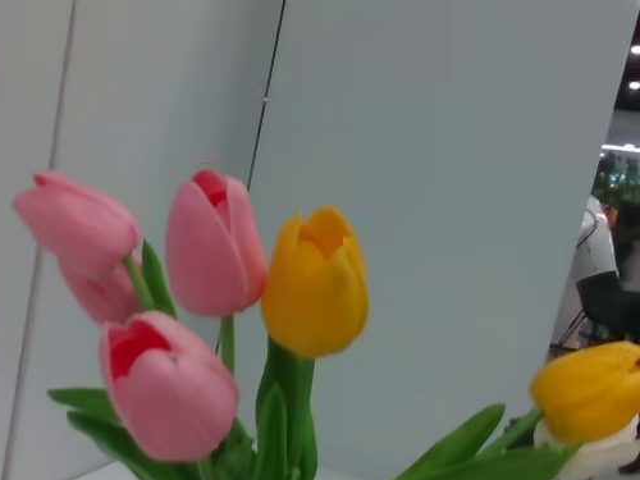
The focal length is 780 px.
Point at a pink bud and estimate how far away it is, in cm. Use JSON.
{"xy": [218, 269], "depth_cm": 24.7}
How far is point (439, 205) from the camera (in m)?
0.942
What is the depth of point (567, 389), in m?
0.301
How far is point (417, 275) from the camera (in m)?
0.965
